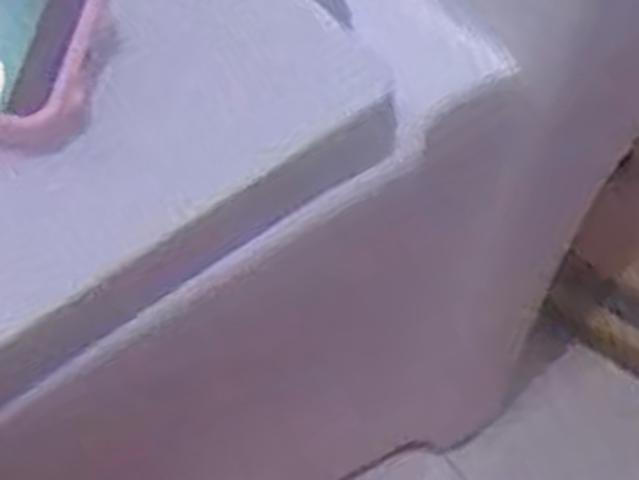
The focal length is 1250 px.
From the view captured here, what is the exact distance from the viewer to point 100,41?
20.67 inches

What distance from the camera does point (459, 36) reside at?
0.616 metres

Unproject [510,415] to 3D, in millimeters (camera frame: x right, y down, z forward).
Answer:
(145, 134, 972)

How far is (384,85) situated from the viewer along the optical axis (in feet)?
1.805

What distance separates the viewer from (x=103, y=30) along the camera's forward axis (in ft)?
1.728

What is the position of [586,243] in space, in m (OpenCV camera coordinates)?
(0.193, 0.003, 0.932)

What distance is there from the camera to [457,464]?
95.4cm

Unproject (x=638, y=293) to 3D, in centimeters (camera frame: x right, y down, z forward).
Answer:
(23.3, 3.9, 94.7)

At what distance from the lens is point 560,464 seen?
95.5 cm

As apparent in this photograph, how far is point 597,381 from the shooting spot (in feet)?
3.198

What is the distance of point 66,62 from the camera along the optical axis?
20.12 inches

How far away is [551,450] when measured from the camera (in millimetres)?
958
